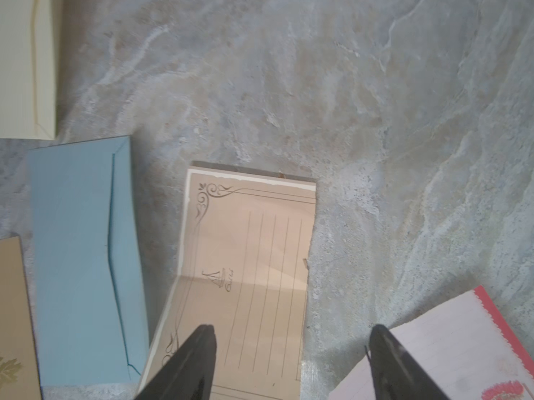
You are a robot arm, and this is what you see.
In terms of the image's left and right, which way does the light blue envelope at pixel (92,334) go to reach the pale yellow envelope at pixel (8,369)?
Left.
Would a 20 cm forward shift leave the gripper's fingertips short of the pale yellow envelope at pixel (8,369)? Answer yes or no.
No.
